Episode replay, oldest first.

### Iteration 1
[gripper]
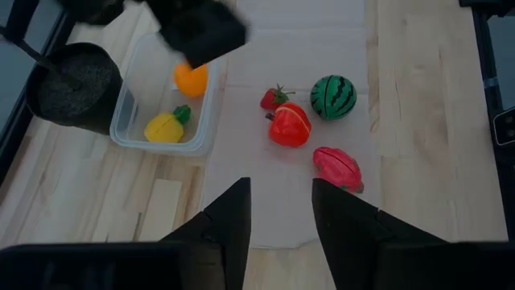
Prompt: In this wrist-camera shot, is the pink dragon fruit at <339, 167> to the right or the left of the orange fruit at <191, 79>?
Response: right

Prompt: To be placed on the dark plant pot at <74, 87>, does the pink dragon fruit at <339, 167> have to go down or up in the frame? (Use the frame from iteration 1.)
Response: up


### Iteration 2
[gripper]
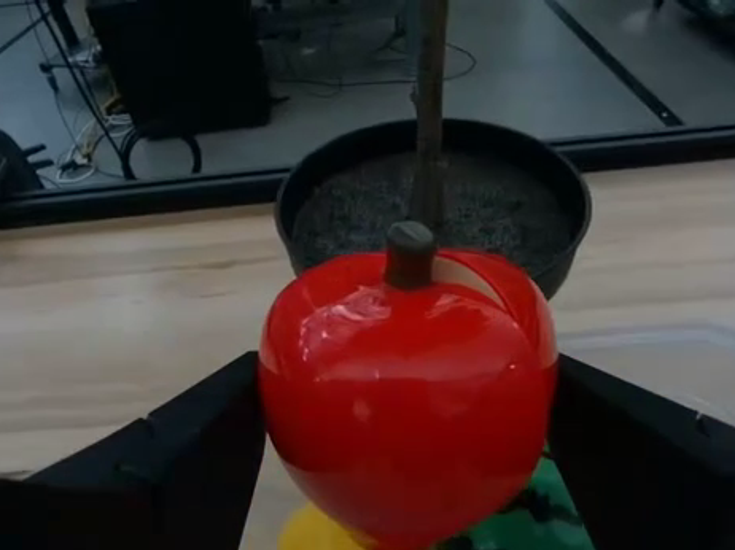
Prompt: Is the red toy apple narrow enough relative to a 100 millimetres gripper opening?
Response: yes

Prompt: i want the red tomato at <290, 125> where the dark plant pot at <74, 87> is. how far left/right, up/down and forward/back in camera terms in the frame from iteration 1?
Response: left 294 millimetres, up 52 millimetres, forward 3 millimetres

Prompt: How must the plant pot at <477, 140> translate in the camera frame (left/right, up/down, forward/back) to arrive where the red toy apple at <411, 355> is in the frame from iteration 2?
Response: left 50 millimetres, down 81 millimetres, back 169 millimetres

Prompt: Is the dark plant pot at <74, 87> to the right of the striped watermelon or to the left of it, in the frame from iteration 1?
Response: left

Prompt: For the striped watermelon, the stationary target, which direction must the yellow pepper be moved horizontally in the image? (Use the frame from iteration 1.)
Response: right

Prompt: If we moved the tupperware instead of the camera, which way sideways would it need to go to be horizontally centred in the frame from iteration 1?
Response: right

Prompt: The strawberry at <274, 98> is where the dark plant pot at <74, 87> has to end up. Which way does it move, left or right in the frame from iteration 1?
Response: right

